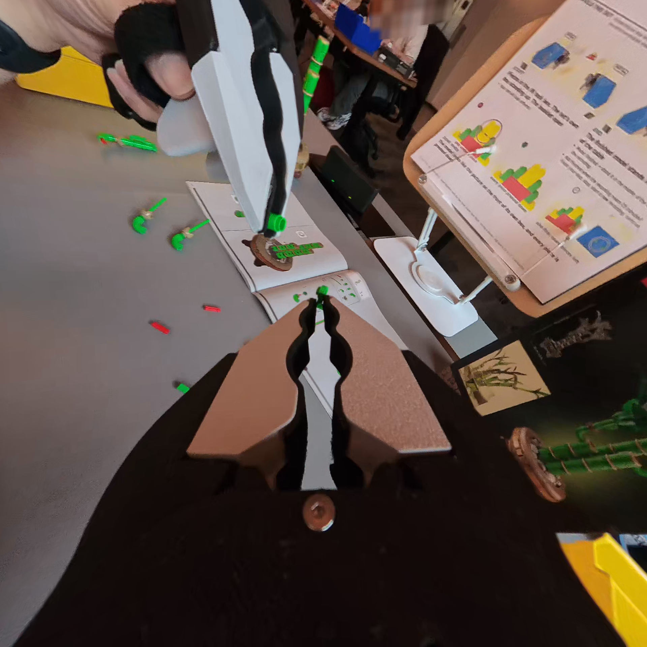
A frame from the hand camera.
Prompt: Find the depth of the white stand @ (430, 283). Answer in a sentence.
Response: It's 51.0 cm away.

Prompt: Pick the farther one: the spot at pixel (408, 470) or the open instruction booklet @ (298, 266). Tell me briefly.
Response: Farther: the open instruction booklet @ (298, 266)

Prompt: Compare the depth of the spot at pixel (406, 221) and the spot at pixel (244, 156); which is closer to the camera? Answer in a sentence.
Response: The spot at pixel (244, 156) is closest.

